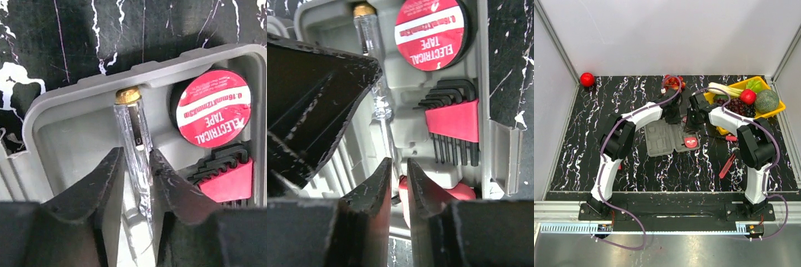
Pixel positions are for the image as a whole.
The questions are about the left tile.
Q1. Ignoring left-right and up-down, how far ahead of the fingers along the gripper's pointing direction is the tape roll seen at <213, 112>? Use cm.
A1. 1.7 centimetres.

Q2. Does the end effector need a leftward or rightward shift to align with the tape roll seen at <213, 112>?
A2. Right.

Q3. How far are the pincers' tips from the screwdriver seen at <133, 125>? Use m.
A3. 0.016 metres.

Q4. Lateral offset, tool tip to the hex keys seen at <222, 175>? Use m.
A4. 0.050 metres to the right.

